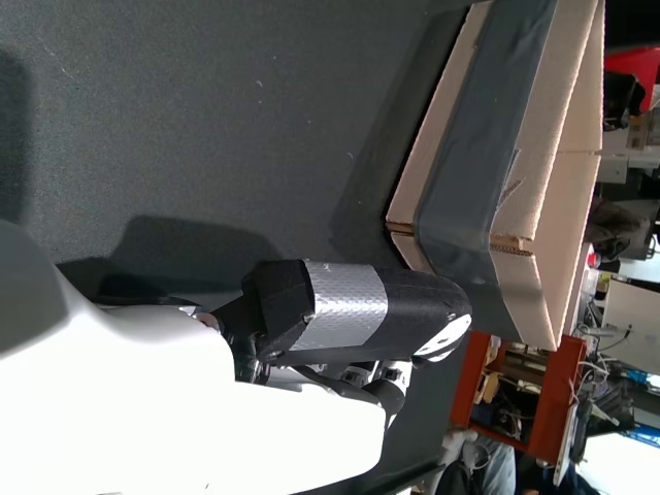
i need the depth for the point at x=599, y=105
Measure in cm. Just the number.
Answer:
37.6
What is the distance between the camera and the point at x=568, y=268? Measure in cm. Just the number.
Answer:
37.6
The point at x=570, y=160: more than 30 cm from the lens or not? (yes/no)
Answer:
yes
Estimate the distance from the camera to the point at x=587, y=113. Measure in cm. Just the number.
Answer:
38.5
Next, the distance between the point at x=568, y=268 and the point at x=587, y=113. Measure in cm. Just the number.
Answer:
15.0
